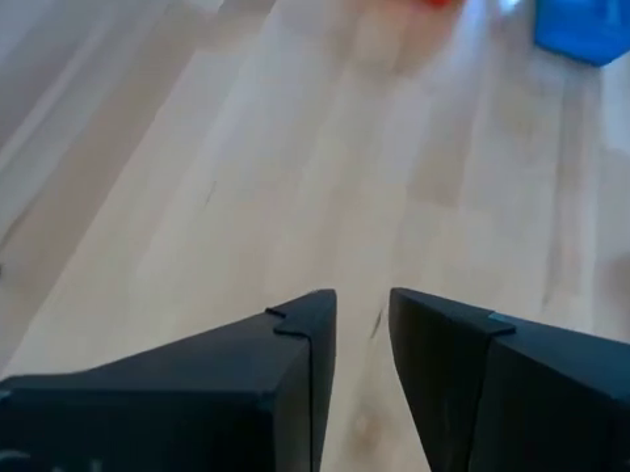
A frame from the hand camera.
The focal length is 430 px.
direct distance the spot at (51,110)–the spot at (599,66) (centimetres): 63
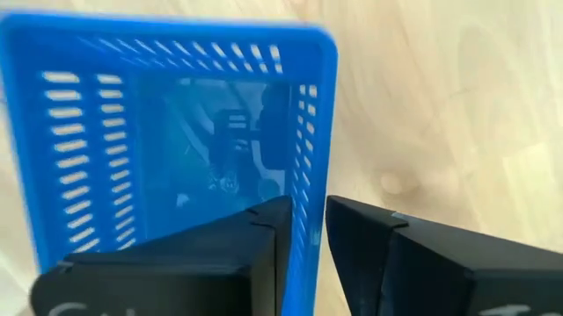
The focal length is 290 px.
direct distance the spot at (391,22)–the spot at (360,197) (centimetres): 10
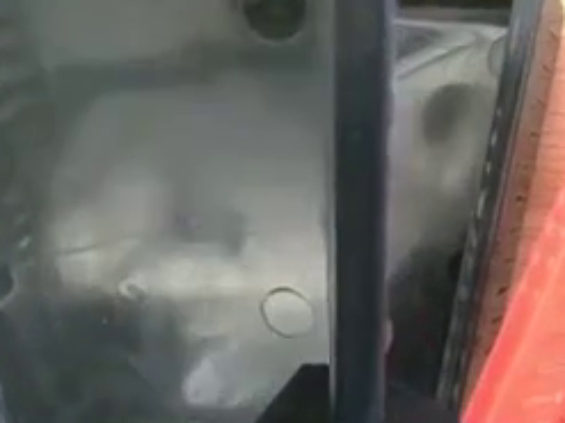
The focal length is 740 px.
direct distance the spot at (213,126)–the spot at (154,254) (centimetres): 4
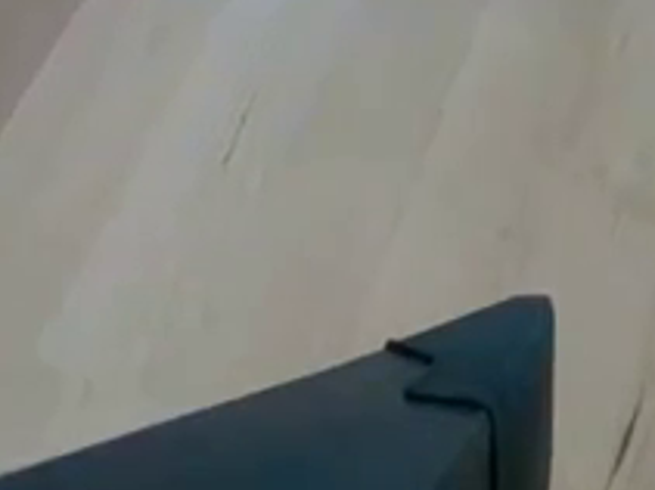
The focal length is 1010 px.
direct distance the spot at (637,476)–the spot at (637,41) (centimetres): 18
